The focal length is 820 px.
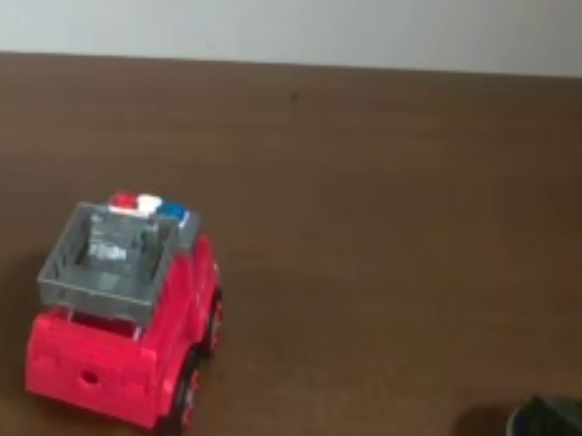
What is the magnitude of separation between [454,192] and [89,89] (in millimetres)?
245

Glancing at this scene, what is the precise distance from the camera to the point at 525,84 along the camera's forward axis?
0.664 metres

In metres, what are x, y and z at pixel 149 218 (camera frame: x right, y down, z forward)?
(-0.050, 0.000, 0.291)

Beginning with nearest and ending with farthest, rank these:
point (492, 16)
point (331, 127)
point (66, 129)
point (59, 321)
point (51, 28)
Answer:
point (59, 321) → point (66, 129) → point (331, 127) → point (51, 28) → point (492, 16)

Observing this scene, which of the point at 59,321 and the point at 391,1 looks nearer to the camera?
the point at 59,321

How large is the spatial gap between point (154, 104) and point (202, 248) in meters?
0.249

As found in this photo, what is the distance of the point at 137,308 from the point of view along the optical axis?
264mm

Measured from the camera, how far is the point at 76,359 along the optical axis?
0.908ft

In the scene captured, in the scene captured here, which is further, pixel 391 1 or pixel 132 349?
pixel 391 1

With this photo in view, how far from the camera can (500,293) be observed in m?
0.434

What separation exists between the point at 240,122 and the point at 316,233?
127 mm

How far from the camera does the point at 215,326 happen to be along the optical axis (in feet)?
1.157

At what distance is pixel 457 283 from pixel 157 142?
0.192m

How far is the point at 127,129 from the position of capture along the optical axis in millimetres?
518

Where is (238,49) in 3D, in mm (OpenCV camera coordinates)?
(-41, -131, 639)

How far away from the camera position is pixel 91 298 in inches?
10.40

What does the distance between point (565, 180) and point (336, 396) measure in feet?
0.835

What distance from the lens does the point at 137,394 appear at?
284mm

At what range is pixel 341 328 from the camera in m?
0.390

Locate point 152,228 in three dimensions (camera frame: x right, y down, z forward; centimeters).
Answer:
(-4.9, 0.4, 28.7)

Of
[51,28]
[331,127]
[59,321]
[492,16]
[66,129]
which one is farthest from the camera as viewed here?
[492,16]

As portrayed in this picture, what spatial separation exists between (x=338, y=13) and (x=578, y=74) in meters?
0.190
